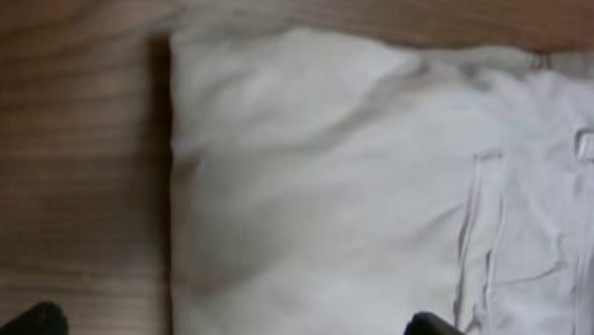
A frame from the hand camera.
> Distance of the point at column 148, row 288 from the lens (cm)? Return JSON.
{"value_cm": 22.3}
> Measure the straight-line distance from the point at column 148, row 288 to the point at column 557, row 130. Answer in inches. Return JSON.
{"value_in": 9.2}
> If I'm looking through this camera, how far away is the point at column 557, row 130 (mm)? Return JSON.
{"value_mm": 278}
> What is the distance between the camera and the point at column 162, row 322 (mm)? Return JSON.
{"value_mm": 229}
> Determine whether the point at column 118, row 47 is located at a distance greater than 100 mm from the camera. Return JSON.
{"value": true}
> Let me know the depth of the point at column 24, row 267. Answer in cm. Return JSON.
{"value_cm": 20.0}
